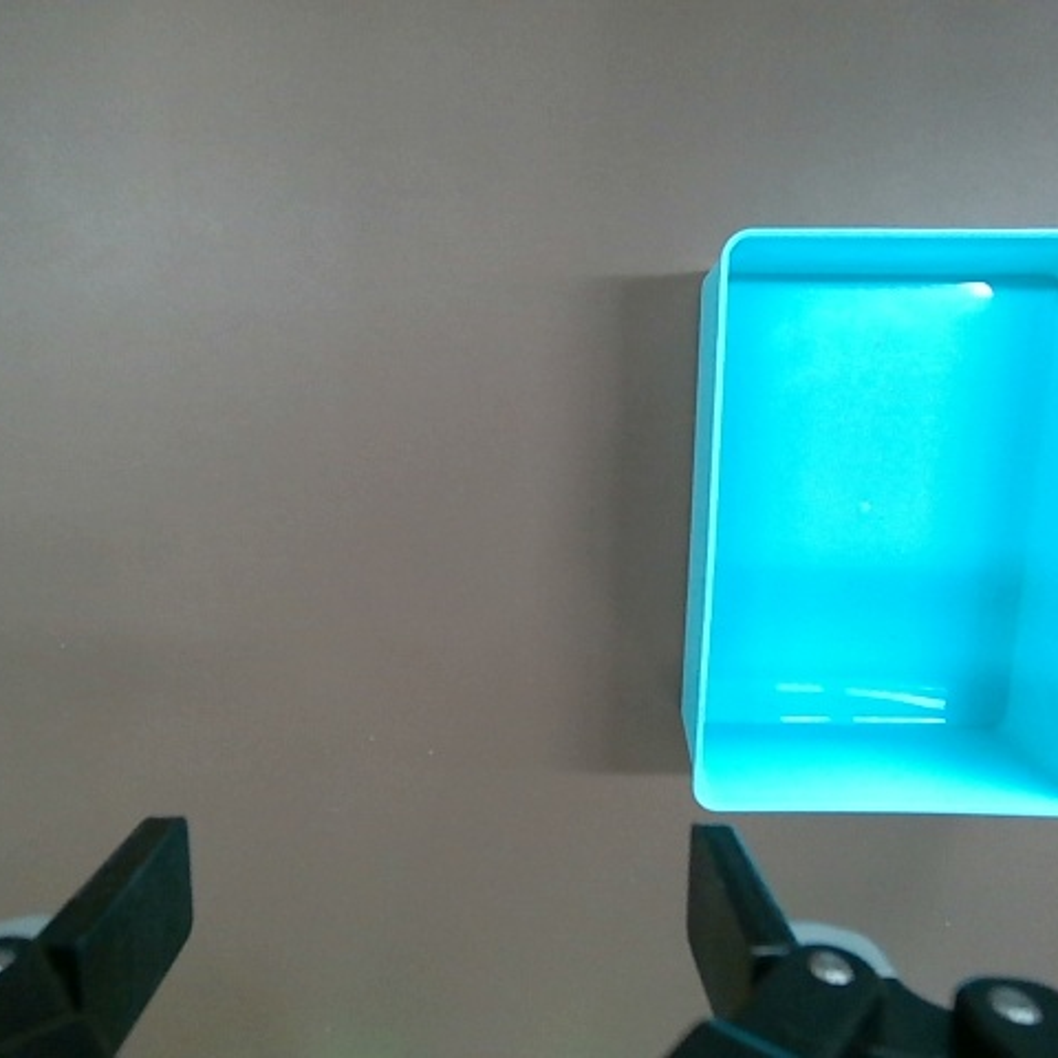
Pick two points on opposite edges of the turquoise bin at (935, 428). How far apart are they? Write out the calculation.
True span ~ 32.1 cm
Opposite edges: (926, 811), (953, 232)
Span in the image = sqrt((953 - 926)**2 + (811 - 232)**2) = 580 px
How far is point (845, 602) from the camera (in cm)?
56.6
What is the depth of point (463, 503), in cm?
56.2
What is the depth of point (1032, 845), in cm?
59.3
